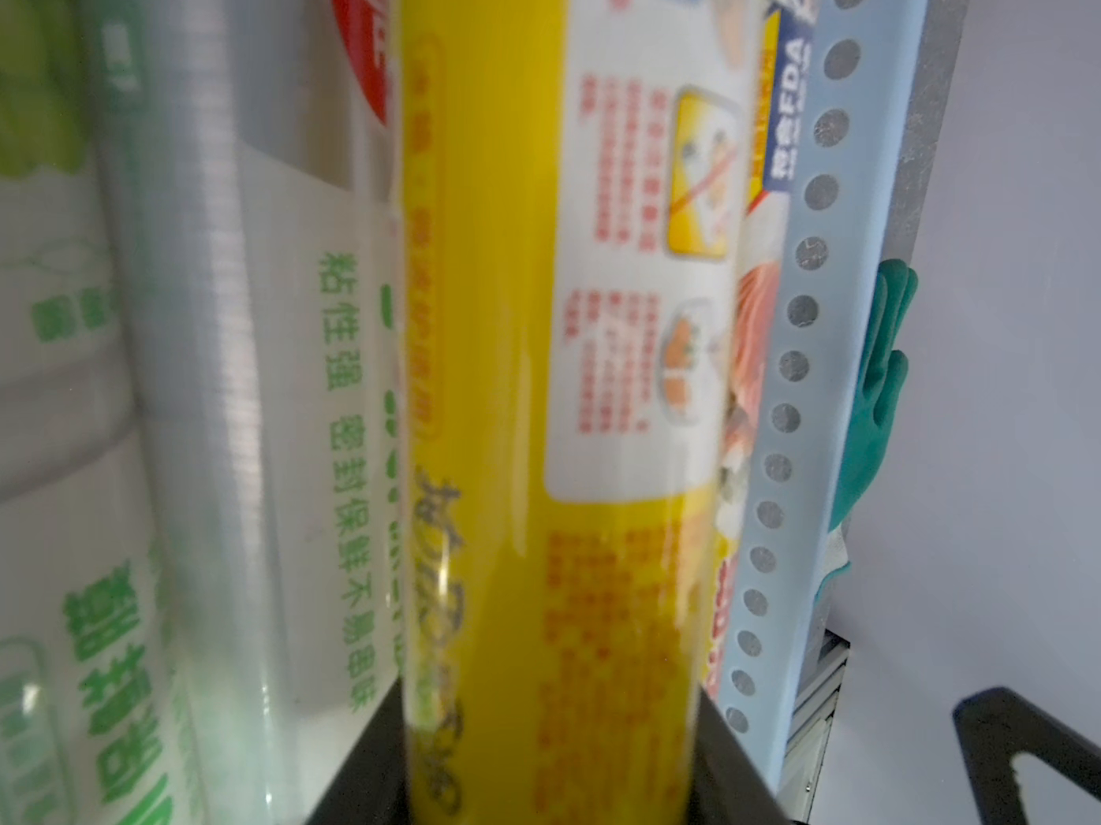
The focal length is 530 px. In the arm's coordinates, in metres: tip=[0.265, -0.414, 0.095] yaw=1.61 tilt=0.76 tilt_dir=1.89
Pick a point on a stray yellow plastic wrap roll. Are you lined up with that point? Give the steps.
Stray yellow plastic wrap roll: pixel (562, 277)
Where the gripper would land if lowered vertically: (444, 624)
Error right in the picture ~ -0.013 m (measured parallel to the ground, though from here the point appears right of the landing spot)
Error up in the picture ~ 0.072 m
Picture right, in the arm's axes = (cos(yaw), sin(yaw)) = (cos(1.61), sin(1.61)) = (-0.039, 0.999)
Picture up, in the arm's axes = (-sin(yaw), cos(yaw)) = (-0.999, -0.039)
Move = error right * picture right + error up * picture up = -0.013 * (-0.039, 0.999) + 0.072 * (-0.999, -0.039) = (-0.071, -0.016) m
Goal = tip + move = (0.265, -0.414) + (-0.071, -0.016) = (0.194, -0.430) m
Distance to move = sqrt((-0.071)**2 + (-0.016)**2) = 0.073 m
Lined up (within 0.02 m)? 0.073 >= 0.02, so no
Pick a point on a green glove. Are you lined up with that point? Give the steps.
Green glove: pixel (883, 366)
Where the gripper would land if lowered vertically: (444, 624)
Error right in the picture ~ 0.346 m
Error up in the picture ~ -0.002 m
Picture right, in the arm's axes = (cos(yaw), sin(yaw)) = (cos(1.61), sin(1.61)) = (-0.039, 0.999)
Picture up, in the arm's axes = (-sin(yaw), cos(yaw)) = (-0.999, -0.039)
Move = error right * picture right + error up * picture up = 0.346 * (-0.039, 0.999) + (-0.002) * (-0.999, -0.039) = (-0.011, 0.346) m
Goal = tip + move = (0.265, -0.414) + (-0.011, 0.346) = (0.254, -0.068) m
Distance to move = sqrt((-0.011)**2 + 0.346**2) = 0.346 m
Lined up (within 0.02 m)? 0.346 >= 0.02, so no
